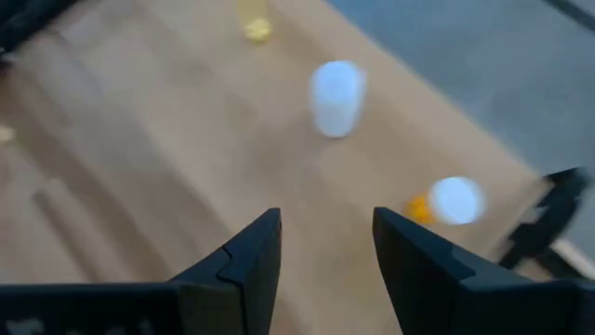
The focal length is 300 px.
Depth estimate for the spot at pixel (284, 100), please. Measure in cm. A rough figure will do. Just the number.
25
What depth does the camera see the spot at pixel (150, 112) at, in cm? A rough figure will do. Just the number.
26
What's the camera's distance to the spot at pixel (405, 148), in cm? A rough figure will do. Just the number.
24
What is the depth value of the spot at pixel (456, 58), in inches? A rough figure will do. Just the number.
52
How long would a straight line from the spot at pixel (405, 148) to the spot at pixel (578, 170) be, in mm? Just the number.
110
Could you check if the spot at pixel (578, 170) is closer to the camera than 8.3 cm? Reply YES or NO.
NO
